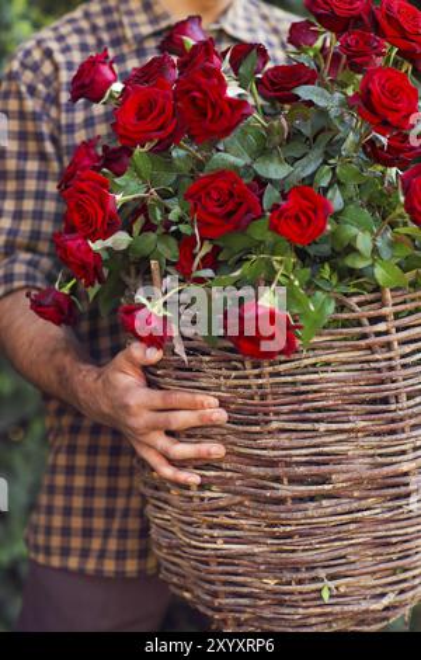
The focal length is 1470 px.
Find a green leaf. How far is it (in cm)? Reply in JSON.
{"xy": [316, 315], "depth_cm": 167.0}
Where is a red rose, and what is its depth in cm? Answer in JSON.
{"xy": [208, 104], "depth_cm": 167.8}
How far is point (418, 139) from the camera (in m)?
1.75
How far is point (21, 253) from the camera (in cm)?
223.7
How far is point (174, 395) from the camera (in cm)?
177.8
